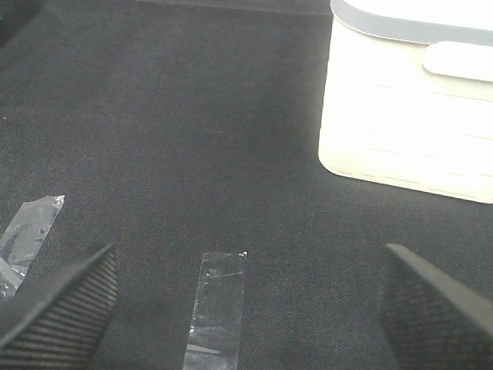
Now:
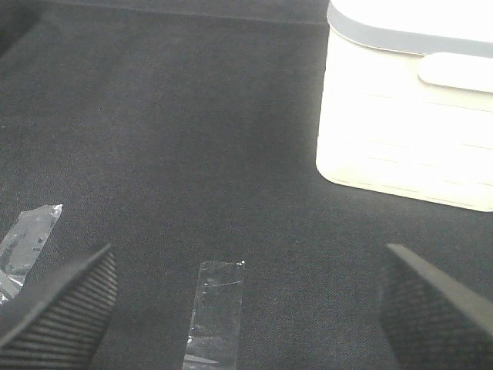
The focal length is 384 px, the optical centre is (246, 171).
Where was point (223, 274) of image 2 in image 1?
[224, 265]
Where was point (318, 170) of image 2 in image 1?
[320, 162]
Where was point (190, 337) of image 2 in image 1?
[192, 327]
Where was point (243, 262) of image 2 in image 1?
[245, 253]
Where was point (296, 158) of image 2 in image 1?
[299, 149]
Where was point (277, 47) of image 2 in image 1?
[280, 38]
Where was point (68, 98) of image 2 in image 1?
[70, 89]
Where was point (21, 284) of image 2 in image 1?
[24, 276]
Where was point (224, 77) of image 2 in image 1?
[226, 68]
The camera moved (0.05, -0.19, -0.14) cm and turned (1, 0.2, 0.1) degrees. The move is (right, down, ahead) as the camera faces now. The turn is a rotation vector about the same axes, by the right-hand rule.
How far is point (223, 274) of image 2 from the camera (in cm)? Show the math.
In image 1: (224, 265)
Lens distortion: small
With the camera's turn undone = (224, 265) rotated by (-1, -0.2, -0.1) degrees = (223, 272)
Disparity in y = 272 − 274 = -2 px, too small to triangulate
Depth by eye ≈ 37.9 cm
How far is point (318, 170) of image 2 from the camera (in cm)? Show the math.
In image 1: (320, 162)
Lens distortion: small
With the camera's turn undone = (320, 162) rotated by (-1, -0.2, -0.1) degrees = (319, 169)
Disparity in x = 319 − 318 = 1 px, too small to triangulate
Depth by eye ≈ 46.8 cm
